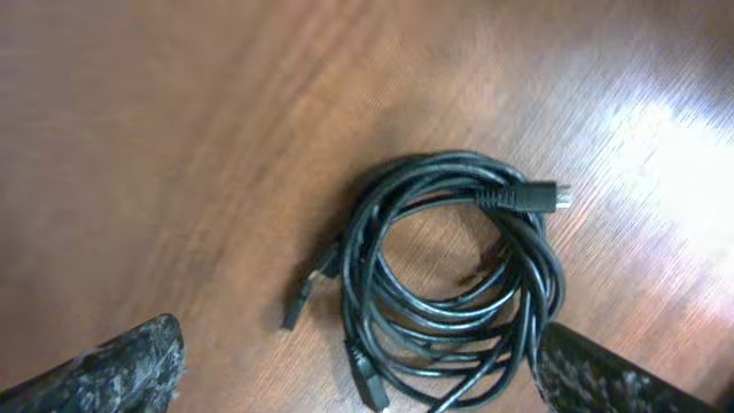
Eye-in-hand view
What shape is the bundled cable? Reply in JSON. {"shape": "ring"}
Along the tool's pointing axis, how far past the tip is the coil at (460, 286) in cm? Around 11.0 centimetres
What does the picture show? A dark coiled cable with connectors lies on a shiny brown wood-grain surface, with two gripper fingers at the bottom edge.
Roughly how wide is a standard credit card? About 8.6 cm
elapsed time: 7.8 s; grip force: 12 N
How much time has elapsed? The elapsed time is 7.8 seconds.
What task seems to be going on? Possibly picking up a cable
